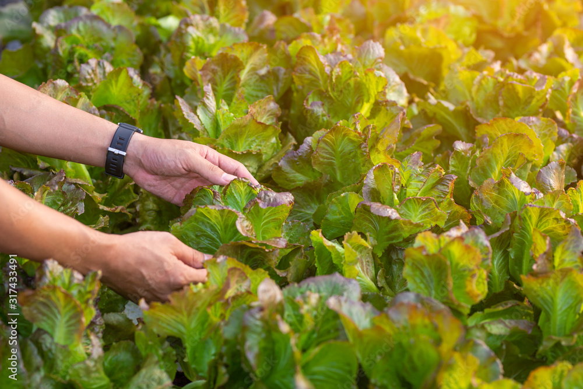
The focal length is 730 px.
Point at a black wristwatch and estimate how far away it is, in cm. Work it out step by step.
Location: (119, 149)
Edges: (111, 175), (127, 124)
Size in the image = sqrt((127 - 111)^2 + (175 - 124)^2) = 53 px
Physical size ≈ 6.6 cm
Depth = focal length * physical size / size in the image = 730 * 6.6 / 53 = 90.9 cm
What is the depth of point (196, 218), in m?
0.80
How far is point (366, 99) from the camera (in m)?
0.99
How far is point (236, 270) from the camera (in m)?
0.73
